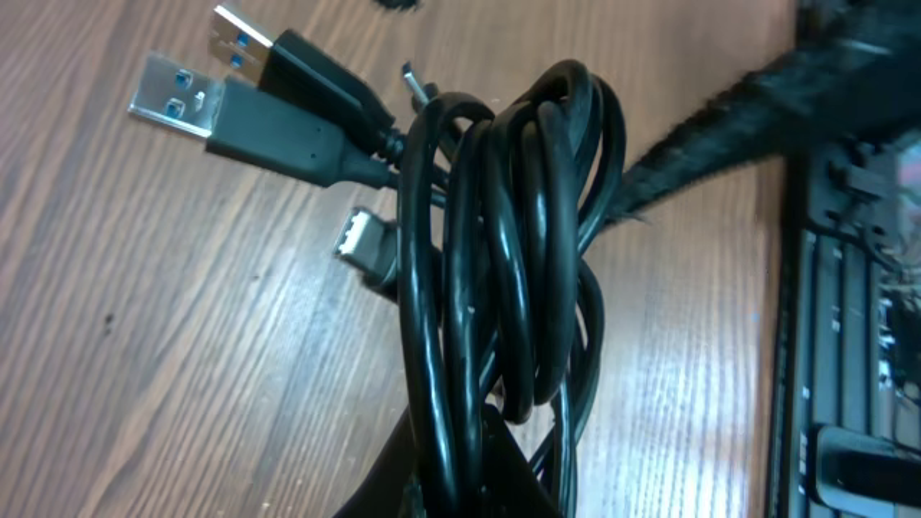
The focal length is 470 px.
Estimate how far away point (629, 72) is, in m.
0.355
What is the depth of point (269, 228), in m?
0.284
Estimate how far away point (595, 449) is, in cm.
27.8
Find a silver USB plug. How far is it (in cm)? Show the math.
Position in the image: (177, 95)
Opposite edges: (167, 127), (189, 69)
Span in the image = sqrt((189 - 167)^2 + (127 - 69)^2) = 62 px
Real span ≈ 1.1 cm
Depth = focal length * real span / span in the image = 470 * 1.1 / 62 = 8.3 cm
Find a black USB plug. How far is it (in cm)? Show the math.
Position in the image: (261, 131)
Opposite edges: (251, 163), (276, 97)
Span in the image = sqrt((276 - 251)^2 + (163 - 97)^2) = 71 px
Real span ≈ 1.4 cm
Depth = focal length * real span / span in the image = 470 * 1.4 / 71 = 9.3 cm
